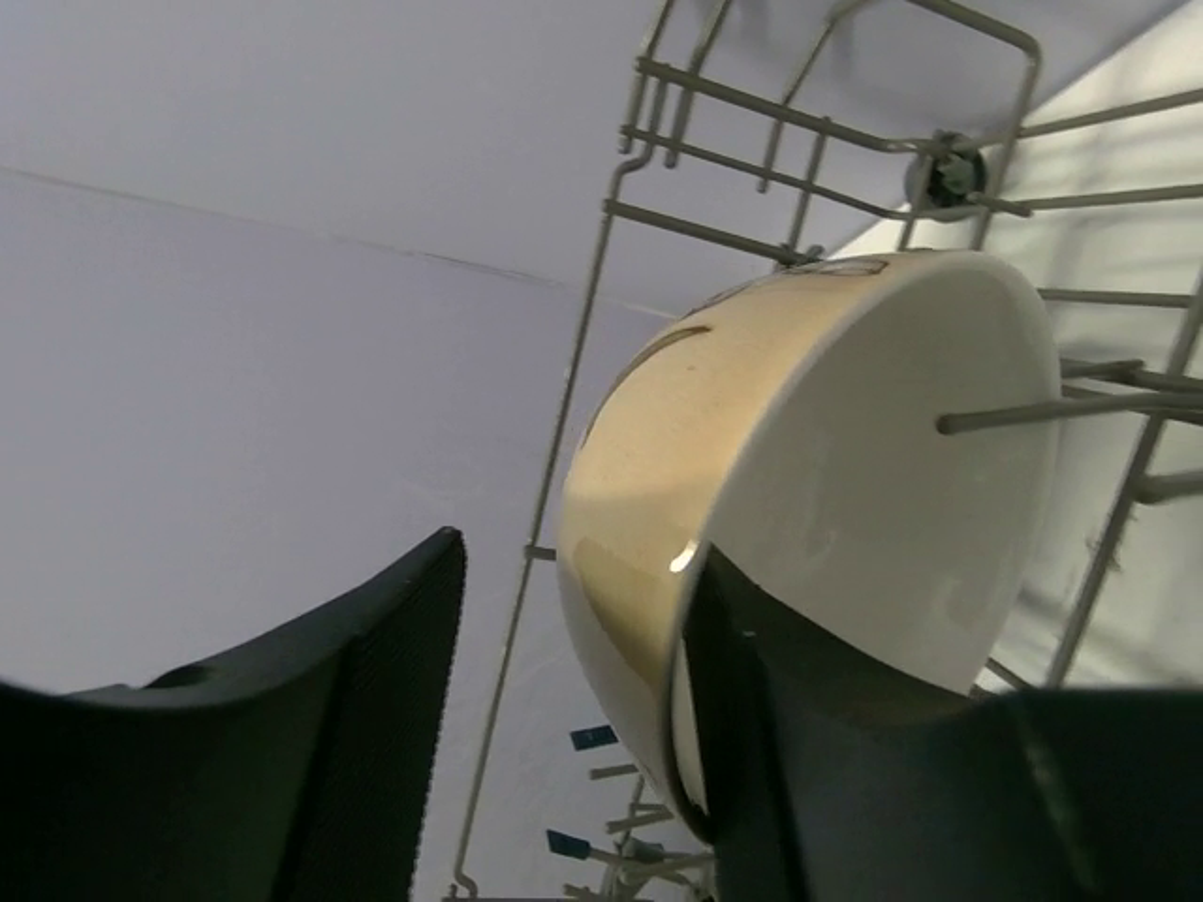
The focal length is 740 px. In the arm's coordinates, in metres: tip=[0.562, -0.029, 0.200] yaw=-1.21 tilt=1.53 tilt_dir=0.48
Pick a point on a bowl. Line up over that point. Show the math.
Bowl: at (828, 470)
Going straight down, the gripper lands at: (1156, 638)
Gap right in the picture ≈ -0.003 m
Gap up in the picture ≈ 0.033 m
Picture right, in the arm's axes = (cos(yaw), sin(yaw)) = (cos(-1.21), sin(-1.21)) = (0.353, -0.936)
Picture up, in the arm's axes = (-sin(yaw), cos(yaw)) = (0.936, 0.353)
Move = gap right × picture right + gap up × picture up = -0.003 × (0.353, -0.936) + 0.033 × (0.936, 0.353) = (0.030, 0.014) m
Goal = tip + move = (0.562, -0.029) + (0.030, 0.014) = (0.592, -0.015) m
Length of the move = √(0.030² + 0.014²) = 0.033 m
Lined up before moving (within 0.02 m)? 0.033 ≥ 0.02, so no
